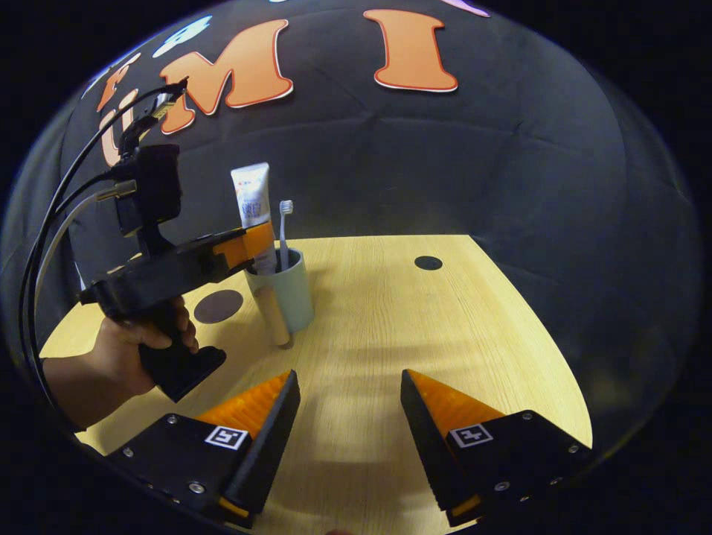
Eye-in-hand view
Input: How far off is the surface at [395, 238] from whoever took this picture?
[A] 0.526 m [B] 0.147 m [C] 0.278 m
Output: A
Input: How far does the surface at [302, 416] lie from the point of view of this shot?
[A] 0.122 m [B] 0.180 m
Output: B
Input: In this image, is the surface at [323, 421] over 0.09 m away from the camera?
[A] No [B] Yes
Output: B
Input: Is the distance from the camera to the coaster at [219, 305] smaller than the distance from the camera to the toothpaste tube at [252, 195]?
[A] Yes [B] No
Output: B
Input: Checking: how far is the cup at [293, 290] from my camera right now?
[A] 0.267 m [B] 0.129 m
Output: A
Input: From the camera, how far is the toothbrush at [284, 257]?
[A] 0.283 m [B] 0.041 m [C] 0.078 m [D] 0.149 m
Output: A
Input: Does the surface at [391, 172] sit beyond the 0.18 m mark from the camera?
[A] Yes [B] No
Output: A
